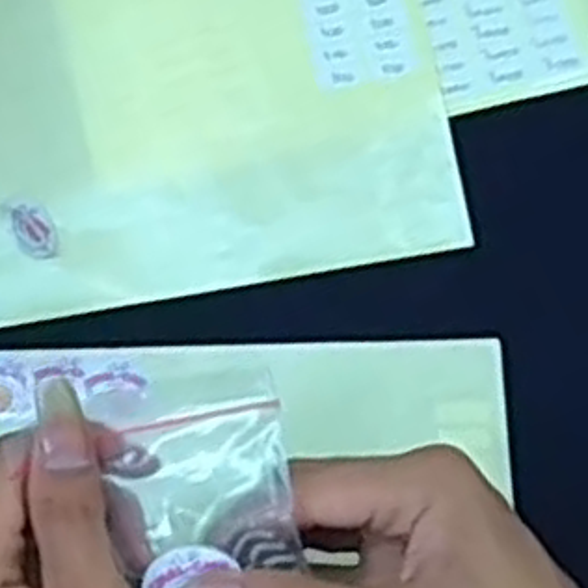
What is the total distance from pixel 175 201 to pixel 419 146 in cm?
10.1

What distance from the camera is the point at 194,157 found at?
479mm

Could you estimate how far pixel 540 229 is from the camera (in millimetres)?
555

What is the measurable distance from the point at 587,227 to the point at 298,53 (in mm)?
158

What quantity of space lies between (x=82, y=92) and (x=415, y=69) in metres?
0.136

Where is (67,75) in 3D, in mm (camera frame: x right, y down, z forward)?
(-92, -90, 482)

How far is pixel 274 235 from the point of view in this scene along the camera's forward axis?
0.477 m

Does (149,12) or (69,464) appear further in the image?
(149,12)

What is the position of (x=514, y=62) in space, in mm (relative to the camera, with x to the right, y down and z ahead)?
(89, -94, 497)

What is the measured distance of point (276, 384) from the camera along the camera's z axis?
47.4cm

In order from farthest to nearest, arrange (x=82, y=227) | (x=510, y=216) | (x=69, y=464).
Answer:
1. (x=510, y=216)
2. (x=82, y=227)
3. (x=69, y=464)

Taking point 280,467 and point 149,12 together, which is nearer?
point 280,467

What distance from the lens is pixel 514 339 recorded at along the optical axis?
0.563m

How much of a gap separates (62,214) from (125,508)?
16.2 cm

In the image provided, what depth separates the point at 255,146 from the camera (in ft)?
1.577

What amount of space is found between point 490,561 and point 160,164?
0.730ft

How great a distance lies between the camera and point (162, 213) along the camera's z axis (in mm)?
474

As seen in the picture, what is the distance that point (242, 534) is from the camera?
0.341 m

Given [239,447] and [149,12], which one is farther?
[149,12]

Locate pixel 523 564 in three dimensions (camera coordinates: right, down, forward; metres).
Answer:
(0.060, 0.072, 0.327)

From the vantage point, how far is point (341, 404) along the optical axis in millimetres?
475

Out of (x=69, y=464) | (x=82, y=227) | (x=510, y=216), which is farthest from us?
(x=510, y=216)

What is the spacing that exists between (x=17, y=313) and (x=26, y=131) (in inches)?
2.95
